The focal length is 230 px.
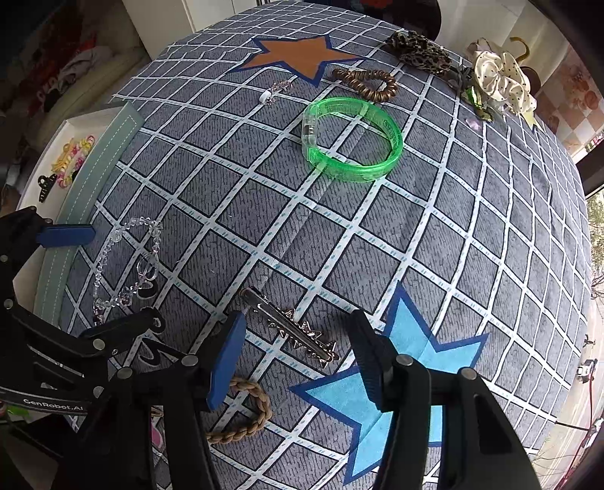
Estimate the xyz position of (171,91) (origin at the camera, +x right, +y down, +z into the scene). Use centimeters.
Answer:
(-14.4, -19.2, 18.9)

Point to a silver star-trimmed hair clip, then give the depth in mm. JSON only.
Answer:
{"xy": [291, 328], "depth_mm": 121}

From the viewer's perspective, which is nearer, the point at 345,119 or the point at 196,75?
the point at 345,119

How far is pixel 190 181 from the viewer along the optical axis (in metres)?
0.15

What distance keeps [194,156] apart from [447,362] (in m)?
0.24

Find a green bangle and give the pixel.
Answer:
(351, 171)

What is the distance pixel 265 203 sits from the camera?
145mm

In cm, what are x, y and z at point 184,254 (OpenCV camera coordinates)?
(-7.2, -0.2, 14.0)

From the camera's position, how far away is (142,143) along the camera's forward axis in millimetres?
169

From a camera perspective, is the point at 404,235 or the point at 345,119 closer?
the point at 404,235

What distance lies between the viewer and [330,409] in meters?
0.11

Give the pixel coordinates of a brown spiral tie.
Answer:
(366, 83)

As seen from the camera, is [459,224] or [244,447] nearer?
[244,447]

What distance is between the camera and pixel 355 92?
0.562 feet

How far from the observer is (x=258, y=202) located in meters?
0.15

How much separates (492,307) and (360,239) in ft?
0.38

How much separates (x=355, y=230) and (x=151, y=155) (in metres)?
0.18

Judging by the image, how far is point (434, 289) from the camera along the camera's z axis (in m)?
0.13

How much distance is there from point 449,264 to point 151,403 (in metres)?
0.18

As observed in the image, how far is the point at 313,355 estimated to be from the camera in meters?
0.12

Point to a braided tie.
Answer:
(245, 415)
